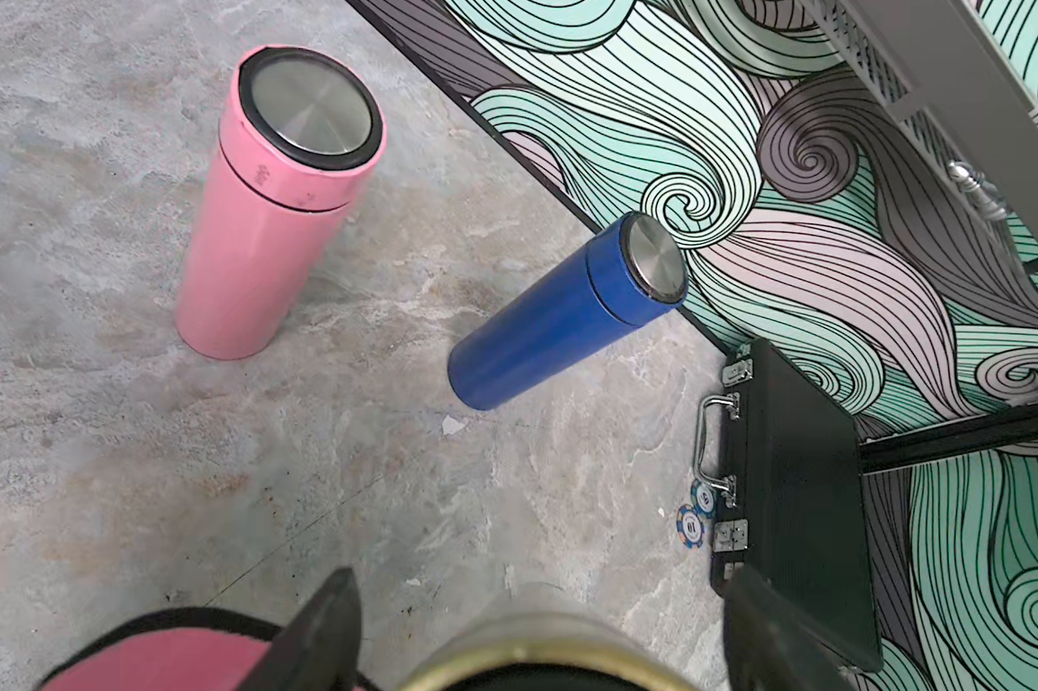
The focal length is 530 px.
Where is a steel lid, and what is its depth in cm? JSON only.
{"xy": [656, 263], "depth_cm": 33.0}
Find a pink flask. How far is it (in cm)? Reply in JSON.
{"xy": [300, 127], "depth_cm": 22.2}
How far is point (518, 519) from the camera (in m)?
0.45
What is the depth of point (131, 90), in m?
0.41
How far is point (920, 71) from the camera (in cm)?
35.2
